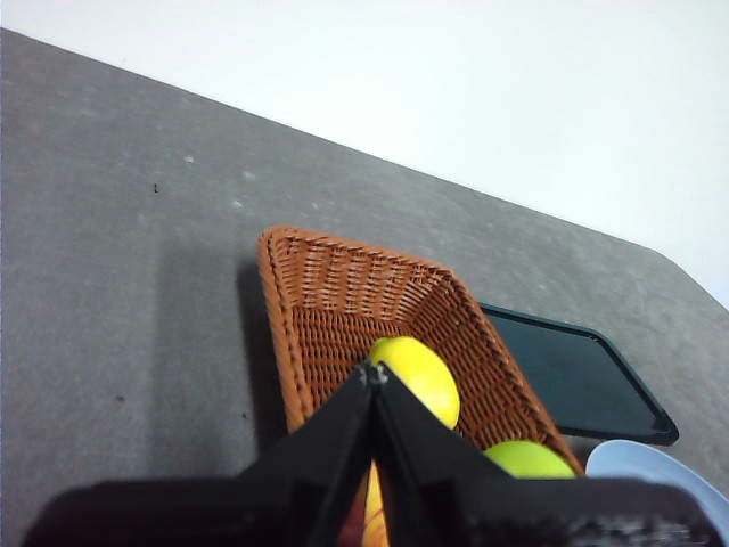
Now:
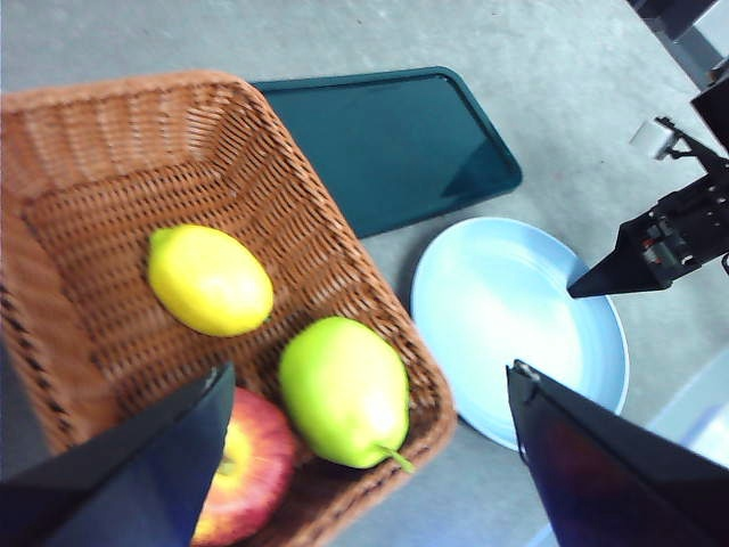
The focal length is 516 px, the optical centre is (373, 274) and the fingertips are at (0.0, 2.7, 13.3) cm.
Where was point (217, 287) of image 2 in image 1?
[422, 387]
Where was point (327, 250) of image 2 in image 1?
[506, 401]
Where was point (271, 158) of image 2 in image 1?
[464, 326]
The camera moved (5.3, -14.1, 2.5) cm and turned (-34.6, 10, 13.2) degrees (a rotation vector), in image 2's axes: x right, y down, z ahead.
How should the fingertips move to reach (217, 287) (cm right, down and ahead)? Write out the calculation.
Match in image 1: (422, 387)
Lens distortion: small
Corrected for the turn = (422, 387) rotated by (34.6, -10, -13.2) degrees = (317, 61)
Shift in y = 61 - 287 = -226 px
Pixels from centre = 61 - 274 = -213 px
Depth = (focal length * move down - pixels from centre * move ahead) / shift = (516 * (-14.1) - (-213) * 2.5) / (-226) = (-7275.6 - (-532.5)) / (-226) = -6743.1 / (-226) = 29.8 cm
Right of the camera = (x - centre x) * depth / focal length = (217 - 373) * 29.8 / 516 = -9.0 cm
Down from the camera = (y - centre y) * depth / focal length = (287 - 274) * 29.8 / 516 = 0.8 cm
From the fingertips = (right, down, depth) - fingertips = (-9.0, 0.8, 29.8) - (0.0, 2.7, 13.3) = (-9.0, -1.9, 16.5) cm
Would closing now pinch that exact spot? no
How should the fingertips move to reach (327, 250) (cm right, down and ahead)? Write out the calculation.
Match in image 1: (506, 401)
Lens distortion: small
Corrected for the turn = (506, 401) rotated by (34.6, -10, -13.2) degrees = (404, 56)
Shift in y = 56 - 250 = -194 px
Pixels from centre = 56 - 274 = -218 px
Depth = (focal length * move down - pixels from centre * move ahead) / shift = (516 * (-14.1) - (-218) * 2.5) / (-194) = (-7275.6 - (-545)) / (-194) = -6730.6 / (-194) = 34.7 cm
Right of the camera = (x - centre x) * depth / focal length = (327 - 373) * 34.7 / 516 = -3.1 cm
Down from the camera = (y - centre y) * depth / focal length = (250 - 274) * 34.7 / 516 = -1.6 cm
From the fingertips = (right, down, depth) - fingertips = (-3.1, -1.6, 34.7) - (0.0, 2.7, 13.3) = (-3.1, -4.3, 21.4) cm
Would closing now pinch that exact spot? no
